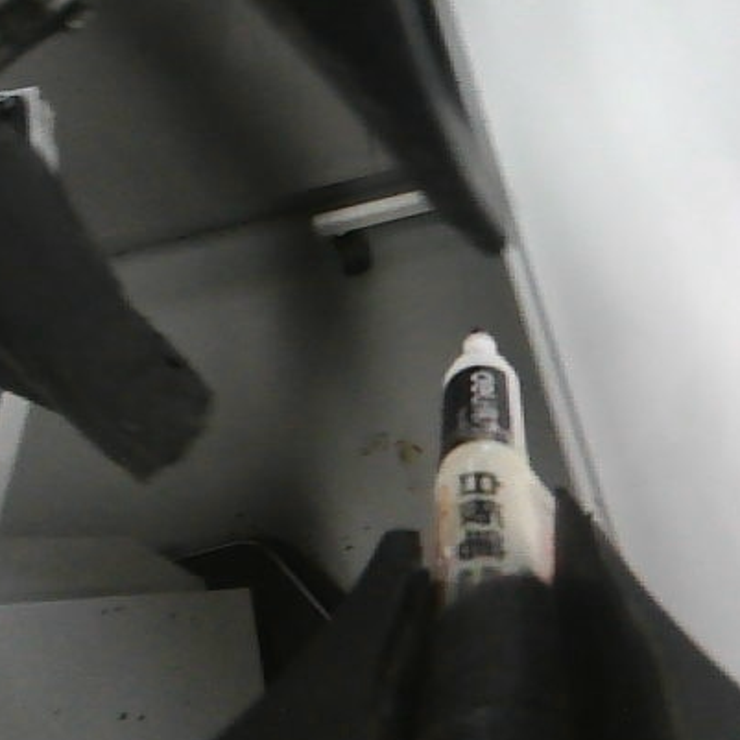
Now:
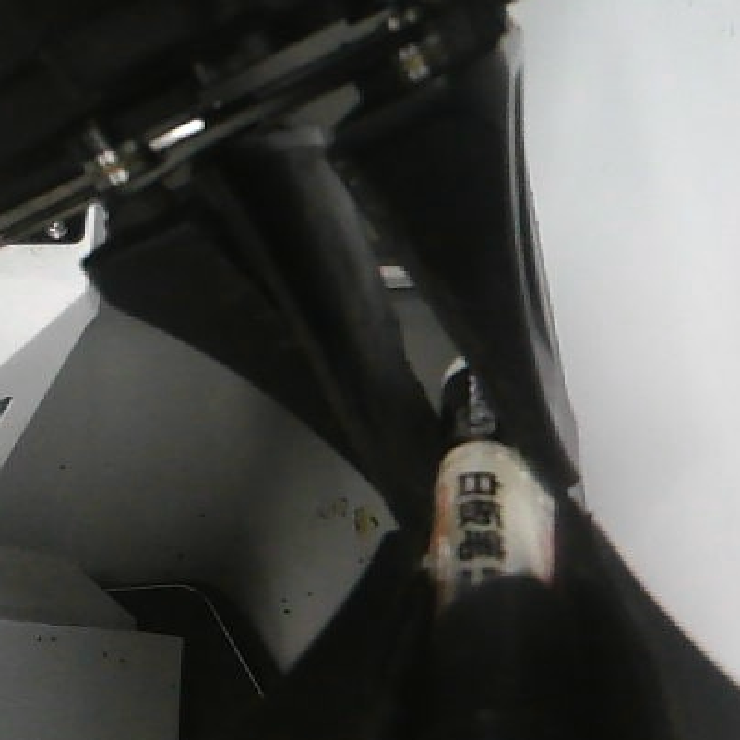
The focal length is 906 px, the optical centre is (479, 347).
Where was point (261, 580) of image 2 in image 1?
[319, 524]
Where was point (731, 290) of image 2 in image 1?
[668, 152]
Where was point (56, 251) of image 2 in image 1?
hidden
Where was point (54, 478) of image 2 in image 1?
[106, 465]
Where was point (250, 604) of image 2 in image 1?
[312, 548]
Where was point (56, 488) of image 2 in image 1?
[110, 473]
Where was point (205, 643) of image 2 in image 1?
[273, 590]
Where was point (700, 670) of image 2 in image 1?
on the gripper
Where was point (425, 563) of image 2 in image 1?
on the gripper
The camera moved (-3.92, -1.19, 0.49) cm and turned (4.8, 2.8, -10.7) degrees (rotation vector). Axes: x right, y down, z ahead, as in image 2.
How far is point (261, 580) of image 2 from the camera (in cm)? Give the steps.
In image 1: (319, 524)
Lens distortion: small
Without the rotation = (319, 524) rotated by (-4.8, -2.8, 10.7) degrees = (231, 568)
Shift in x = 231 - 261 = -30 px
Pixels from centre = 231 - 479 = -248 px
Depth = (focal length * move right - pixels from centre * move ahead) / shift = (906 * (-3.92) - (-248) * 0.49) / (-30) = (-3551.52 - (-121.52)) / (-30) = -3430 / (-30) = 114.3 cm
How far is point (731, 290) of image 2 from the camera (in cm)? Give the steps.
In image 1: (668, 152)
Lens distortion: small
Without the rotation = (668, 152) rotated by (-4.8, -2.8, 10.7) degrees = (645, 265)
Shift in x = 645 - 731 = -86 px
Pixels from centre = 645 - 479 = 166 px
Depth = (focal length * move right - pixels from centre * move ahead) / shift = (906 * (-3.92) - 166 * 0.49) / (-86) = (-3551.52 - 81.34) / (-86) = -3632.86 / (-86) = 42.2 cm
